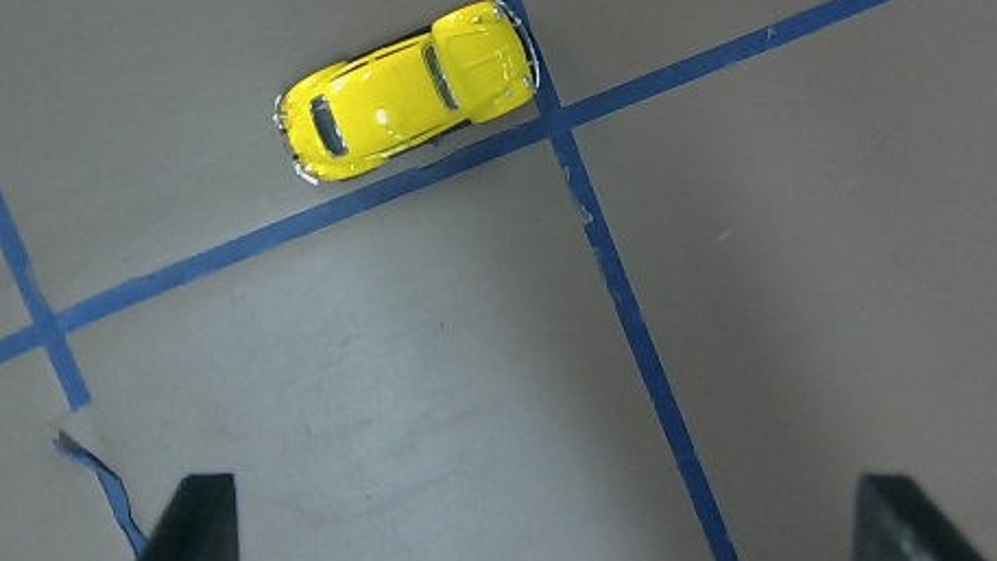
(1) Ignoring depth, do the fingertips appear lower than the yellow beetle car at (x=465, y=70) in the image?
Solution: Yes
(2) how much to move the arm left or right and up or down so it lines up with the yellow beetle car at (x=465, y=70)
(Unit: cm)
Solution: Left: 1.2 cm, up: 5.5 cm
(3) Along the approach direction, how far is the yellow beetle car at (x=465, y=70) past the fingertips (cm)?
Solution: About 25.7 cm
